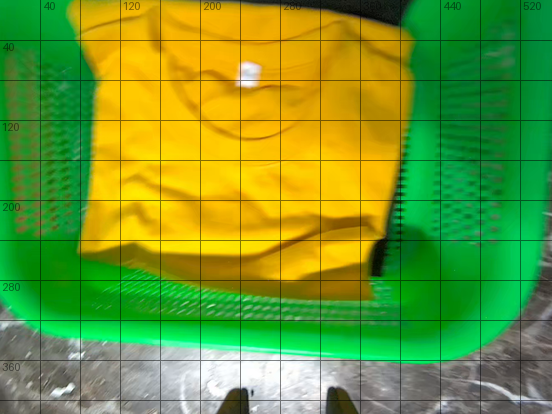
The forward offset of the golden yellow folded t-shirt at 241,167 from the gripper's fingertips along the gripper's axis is 16 centimetres.
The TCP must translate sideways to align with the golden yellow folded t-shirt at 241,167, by 3 centimetres to the left.
